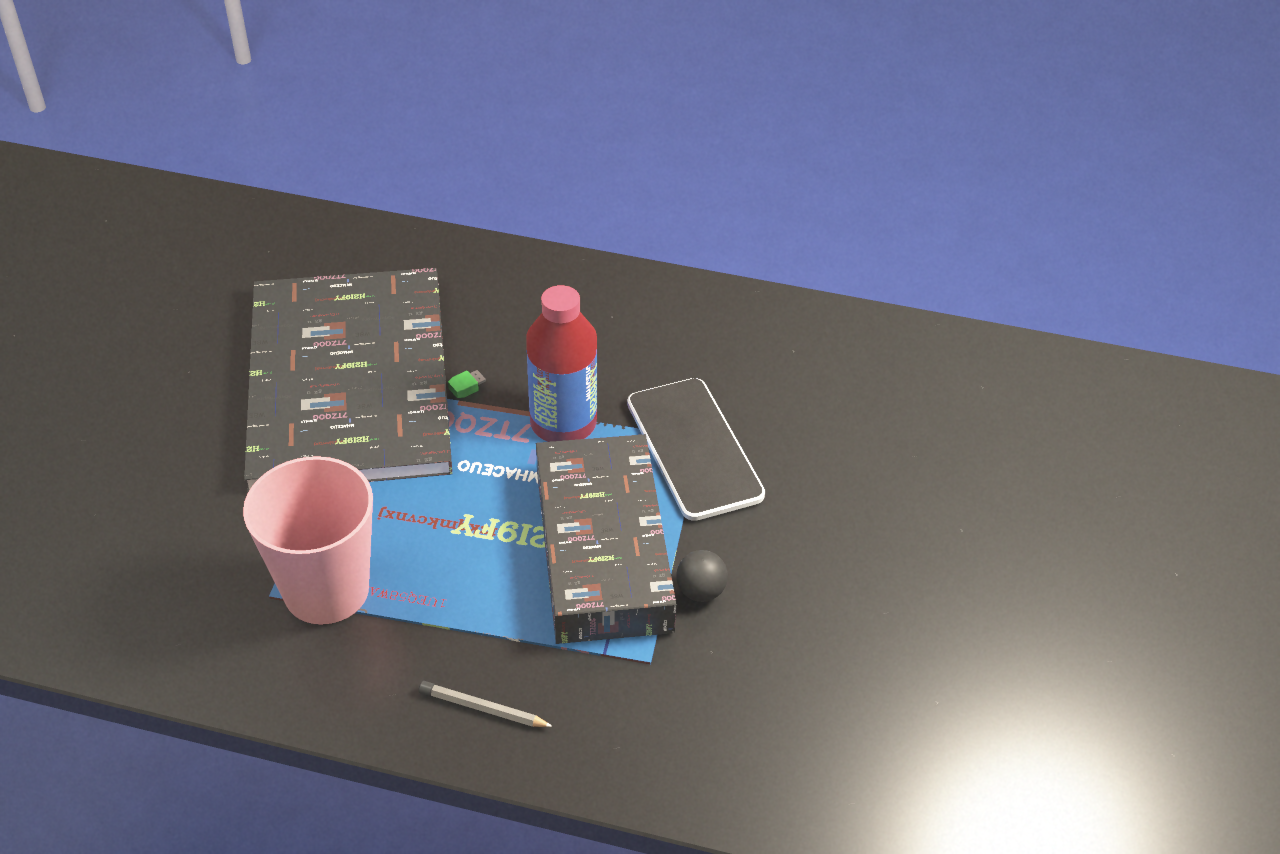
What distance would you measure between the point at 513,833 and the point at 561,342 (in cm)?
80.6

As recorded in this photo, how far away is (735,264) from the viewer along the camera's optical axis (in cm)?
250.3

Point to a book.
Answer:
(349, 375)

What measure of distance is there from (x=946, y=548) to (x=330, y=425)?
51.2cm

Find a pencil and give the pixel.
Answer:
(481, 704)

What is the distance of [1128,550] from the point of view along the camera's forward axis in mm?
1214

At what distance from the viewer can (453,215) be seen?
2575 millimetres

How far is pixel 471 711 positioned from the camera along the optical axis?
43.25 inches

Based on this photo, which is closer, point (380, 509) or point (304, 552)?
point (304, 552)

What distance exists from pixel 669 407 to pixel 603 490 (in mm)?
134

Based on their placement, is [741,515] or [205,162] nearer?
[741,515]

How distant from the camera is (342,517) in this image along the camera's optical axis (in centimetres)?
115.4

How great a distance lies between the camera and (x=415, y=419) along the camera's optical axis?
1270 millimetres

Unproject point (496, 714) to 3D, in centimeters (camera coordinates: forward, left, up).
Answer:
(109.1, 10.3, -20.6)

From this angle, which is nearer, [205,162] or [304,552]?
[304,552]

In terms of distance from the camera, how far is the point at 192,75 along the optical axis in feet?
9.323

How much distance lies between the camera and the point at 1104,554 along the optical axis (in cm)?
121.1

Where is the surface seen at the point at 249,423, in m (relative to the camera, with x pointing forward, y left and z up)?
(1.262, 0.324, 0.003)

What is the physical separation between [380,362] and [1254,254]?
177.2cm
